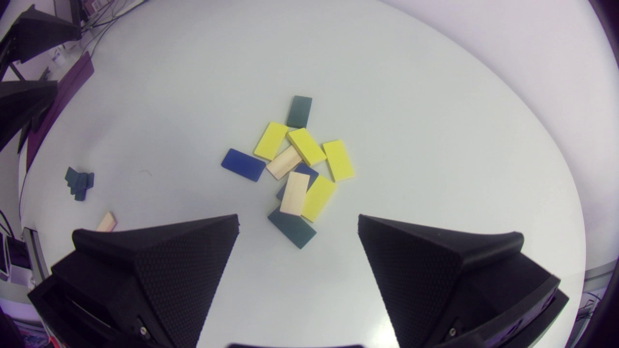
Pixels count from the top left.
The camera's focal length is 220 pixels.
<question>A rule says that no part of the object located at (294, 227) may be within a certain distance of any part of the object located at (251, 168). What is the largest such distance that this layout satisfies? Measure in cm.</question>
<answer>3.5</answer>
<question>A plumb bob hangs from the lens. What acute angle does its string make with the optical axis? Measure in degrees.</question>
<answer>21</answer>
